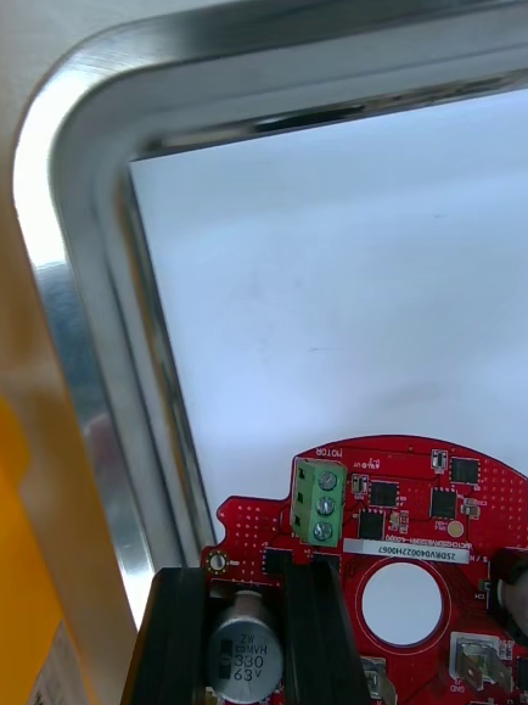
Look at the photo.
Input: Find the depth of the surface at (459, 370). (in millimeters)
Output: About 167 mm.
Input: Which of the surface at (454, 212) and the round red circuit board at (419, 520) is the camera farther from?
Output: The surface at (454, 212).
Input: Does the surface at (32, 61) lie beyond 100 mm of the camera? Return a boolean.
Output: True
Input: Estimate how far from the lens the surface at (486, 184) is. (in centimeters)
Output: About 15.3 cm.
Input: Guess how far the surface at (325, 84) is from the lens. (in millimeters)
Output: About 134 mm.
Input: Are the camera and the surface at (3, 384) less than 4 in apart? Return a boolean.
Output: False
